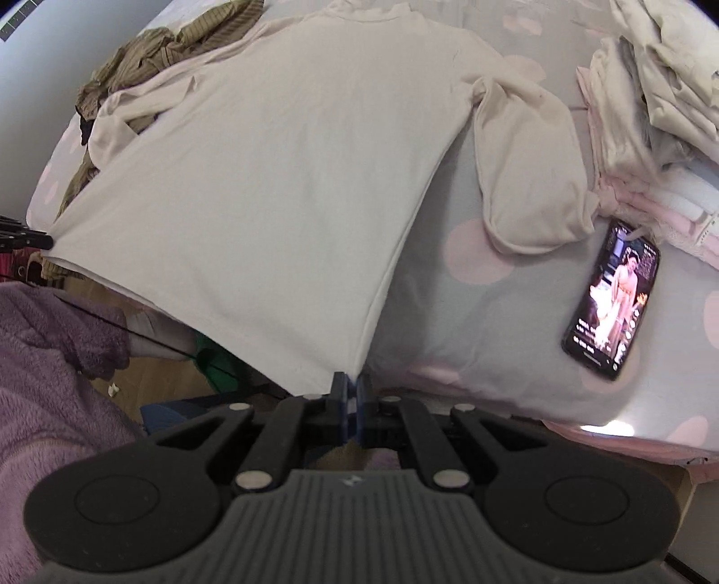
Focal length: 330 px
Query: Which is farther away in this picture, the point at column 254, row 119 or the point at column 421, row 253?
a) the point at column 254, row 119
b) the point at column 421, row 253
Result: a)
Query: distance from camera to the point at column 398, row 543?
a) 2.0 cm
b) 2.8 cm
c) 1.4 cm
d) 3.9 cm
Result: d)
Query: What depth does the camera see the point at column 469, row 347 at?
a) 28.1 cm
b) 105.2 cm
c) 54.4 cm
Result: a)
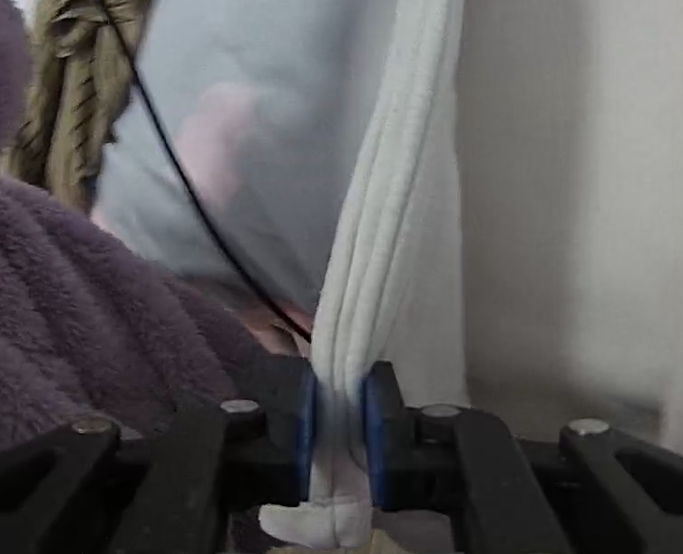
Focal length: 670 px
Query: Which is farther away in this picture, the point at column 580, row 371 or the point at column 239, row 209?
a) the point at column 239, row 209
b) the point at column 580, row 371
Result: a)
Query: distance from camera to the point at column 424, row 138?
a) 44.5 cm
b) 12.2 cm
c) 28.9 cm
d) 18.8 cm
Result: b)
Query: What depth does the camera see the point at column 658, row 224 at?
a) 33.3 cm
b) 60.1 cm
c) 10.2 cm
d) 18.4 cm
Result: d)
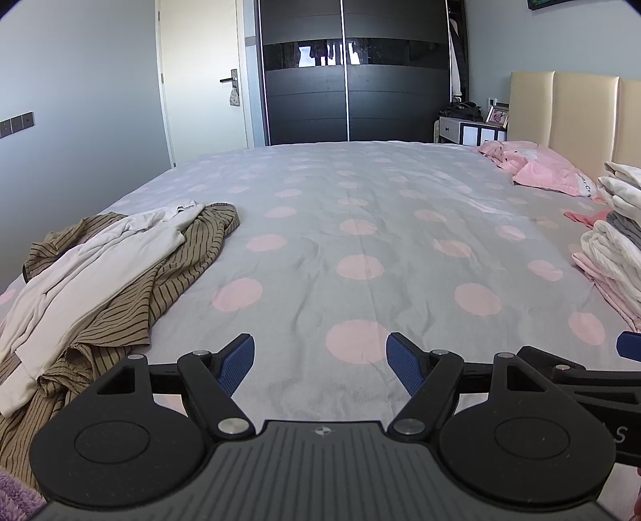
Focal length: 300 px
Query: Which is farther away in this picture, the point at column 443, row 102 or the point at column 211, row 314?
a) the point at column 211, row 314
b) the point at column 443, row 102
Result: b)
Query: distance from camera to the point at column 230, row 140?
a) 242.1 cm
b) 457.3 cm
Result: a)
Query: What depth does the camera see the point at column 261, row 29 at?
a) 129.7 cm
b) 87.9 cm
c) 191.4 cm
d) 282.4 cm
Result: c)
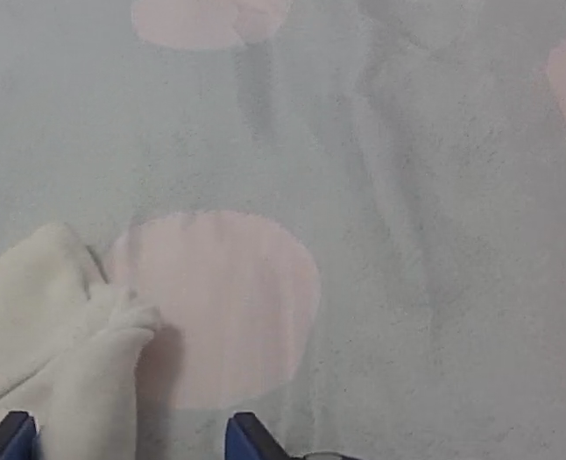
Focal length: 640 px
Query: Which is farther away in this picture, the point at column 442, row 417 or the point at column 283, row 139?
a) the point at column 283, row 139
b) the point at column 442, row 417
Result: a)
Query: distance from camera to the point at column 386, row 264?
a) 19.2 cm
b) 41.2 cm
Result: a)
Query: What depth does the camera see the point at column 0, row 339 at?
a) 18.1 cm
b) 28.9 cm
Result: a)
